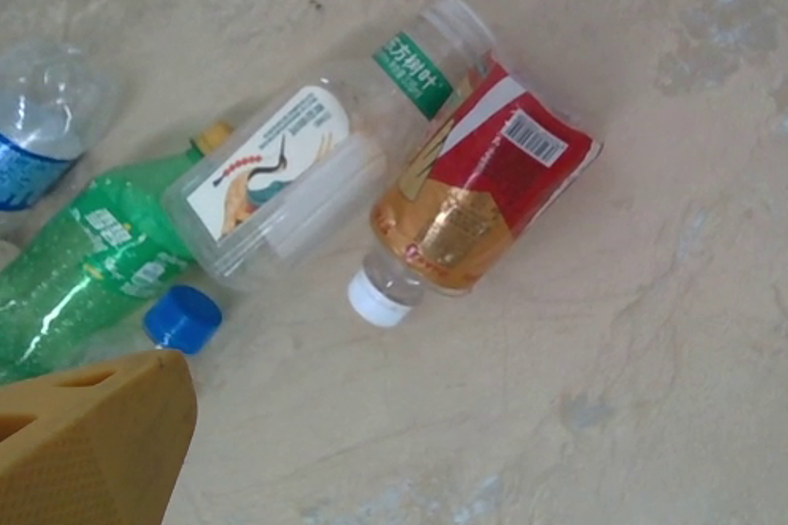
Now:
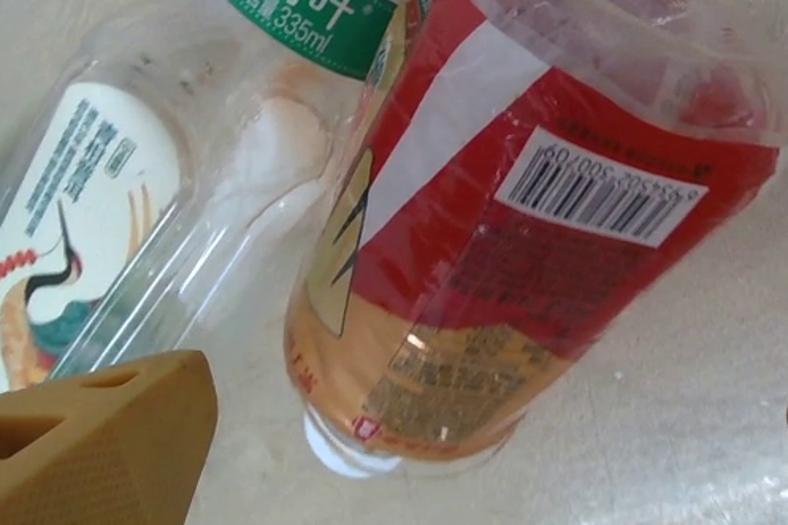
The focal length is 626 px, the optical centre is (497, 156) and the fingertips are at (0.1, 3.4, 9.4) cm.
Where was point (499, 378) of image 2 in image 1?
[478, 227]
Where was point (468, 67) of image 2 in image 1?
[499, 89]
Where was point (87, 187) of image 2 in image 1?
[301, 130]
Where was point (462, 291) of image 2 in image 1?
[479, 171]
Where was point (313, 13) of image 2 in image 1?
[418, 80]
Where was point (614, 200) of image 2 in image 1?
[537, 141]
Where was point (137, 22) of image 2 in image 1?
[338, 69]
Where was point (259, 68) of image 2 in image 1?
[389, 99]
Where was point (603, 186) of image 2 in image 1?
[535, 135]
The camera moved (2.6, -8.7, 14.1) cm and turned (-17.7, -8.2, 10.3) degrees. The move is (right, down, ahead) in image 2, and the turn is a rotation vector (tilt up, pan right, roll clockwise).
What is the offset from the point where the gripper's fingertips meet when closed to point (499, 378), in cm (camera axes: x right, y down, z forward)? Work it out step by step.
In image 1: (478, 227)
Lens distortion: small
Without the rotation = (478, 227) rotated by (17.7, 8.2, -10.3) degrees = (564, 26)
Parallax in y = 26 - 378 = -352 px
Pixels from centre = 26 - 156 = -130 px
Depth = (focal length · move down - pixels from centre · move ahead) / parallax = (626 · (-8.7) - (-130) · 14.1) / (-352) = (-5446.2 - (-1833)) / (-352) = -3613.2 / (-352) = 10.3 cm
Right of the camera = (x - centre x) · depth / focal length = (499 - 497) · 10.3 / 626 = 0.0 cm
Down from the camera = (y - centre y) · depth / focal length = (378 - 156) · 10.3 / 626 = 3.7 cm
Offset = (right, down, depth) - fingertips = (0.0, 3.7, 10.3) - (0.1, 3.4, 9.4) = (-0.1, 0.3, 0.9) cm
Between the fingers? maybe
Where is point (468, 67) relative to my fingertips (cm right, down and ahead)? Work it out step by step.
In image 1: (499, 89)
Lens distortion: small
Without the rotation = (499, 89) rotated by (17.7, 8.2, -10.3) degrees = (562, -129)
Parallax in y = -129 - 67 = -196 px
Pixels from centre = -129 - 156 = -285 px
Depth = (focal length · move down - pixels from centre · move ahead) / parallax = (626 · (-8.7) - (-285) · 14.1) / (-196) = (-5446.2 - (-4018.5)) / (-196) = -1427.7 / (-196) = 7.3 cm
Right of the camera = (x - centre x) · depth / focal length = (468 - 497) · 7.3 / 626 = -0.3 cm
Down from the camera = (y - centre y) · depth / focal length = (67 - 156) · 7.3 / 626 = -1.0 cm
Offset = (right, down, depth) - fingertips = (-0.3, -1.0, 7.3) - (0.1, 3.4, 9.4) = (-0.4, -4.4, -2.1) cm
Between the fingers? no
